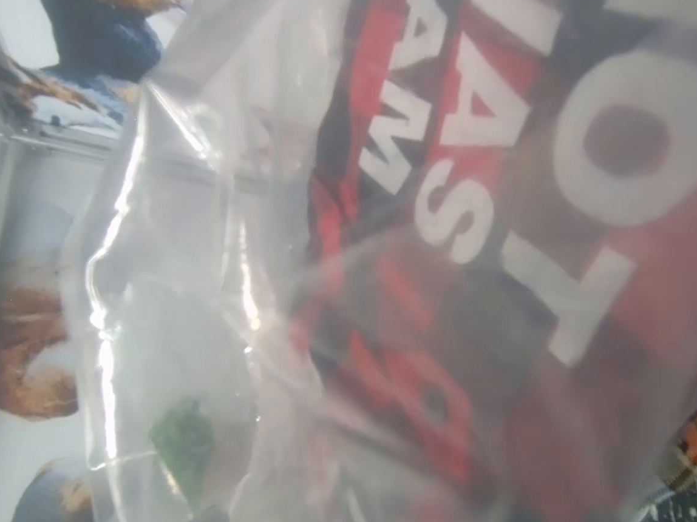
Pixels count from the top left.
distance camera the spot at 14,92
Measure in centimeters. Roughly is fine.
approximately 67cm
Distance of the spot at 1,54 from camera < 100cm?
yes
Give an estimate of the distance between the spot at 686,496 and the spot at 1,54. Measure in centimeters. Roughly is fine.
approximately 80cm
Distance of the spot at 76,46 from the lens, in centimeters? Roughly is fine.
approximately 58cm
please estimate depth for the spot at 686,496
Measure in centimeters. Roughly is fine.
approximately 13cm
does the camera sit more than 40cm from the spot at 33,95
yes
